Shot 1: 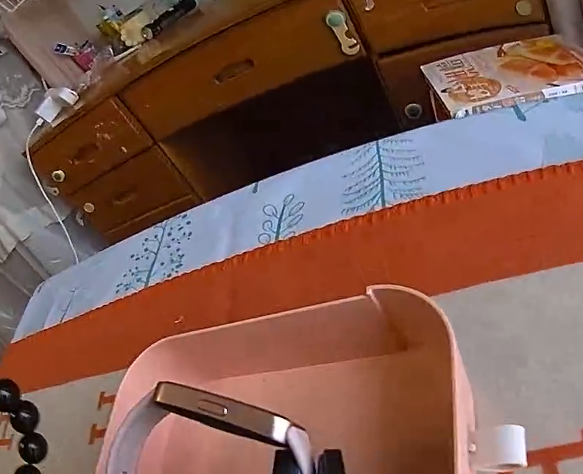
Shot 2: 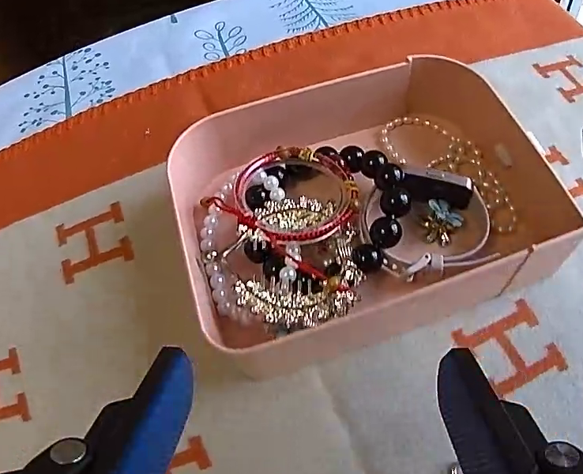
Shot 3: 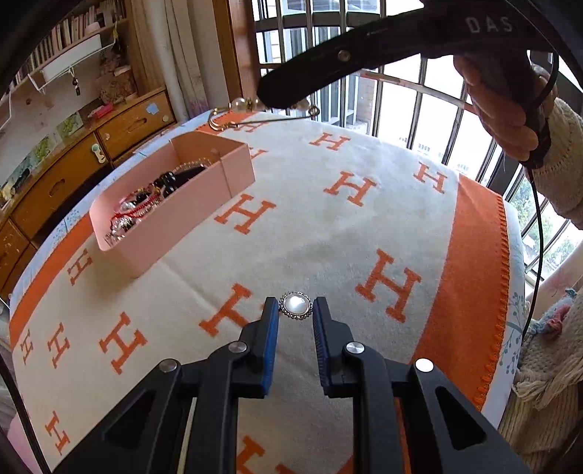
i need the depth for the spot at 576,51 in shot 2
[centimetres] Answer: 32.2 cm
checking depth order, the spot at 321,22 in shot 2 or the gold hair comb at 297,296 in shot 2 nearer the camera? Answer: The gold hair comb at 297,296 in shot 2
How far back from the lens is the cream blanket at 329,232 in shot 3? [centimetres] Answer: 19.9 cm
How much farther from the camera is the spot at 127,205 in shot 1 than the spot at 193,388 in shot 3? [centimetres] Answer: 104.6 cm
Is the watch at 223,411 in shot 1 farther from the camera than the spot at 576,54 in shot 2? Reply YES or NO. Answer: NO
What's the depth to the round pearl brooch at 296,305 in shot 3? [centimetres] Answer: 12.5 cm
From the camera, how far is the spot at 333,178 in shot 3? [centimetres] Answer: 24.8 cm
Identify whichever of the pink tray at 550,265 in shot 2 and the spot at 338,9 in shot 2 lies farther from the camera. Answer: The spot at 338,9 in shot 2
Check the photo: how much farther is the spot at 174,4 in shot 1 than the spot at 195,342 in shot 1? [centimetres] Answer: 99.9 cm
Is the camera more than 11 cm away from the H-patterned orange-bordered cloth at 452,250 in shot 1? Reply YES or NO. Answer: YES
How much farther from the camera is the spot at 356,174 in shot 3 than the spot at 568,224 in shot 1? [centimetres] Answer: 3.5 cm
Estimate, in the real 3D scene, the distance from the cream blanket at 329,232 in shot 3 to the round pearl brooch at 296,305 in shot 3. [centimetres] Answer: 9.1 cm
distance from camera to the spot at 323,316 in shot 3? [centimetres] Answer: 9.9 cm
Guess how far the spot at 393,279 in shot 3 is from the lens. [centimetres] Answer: 16.4 cm
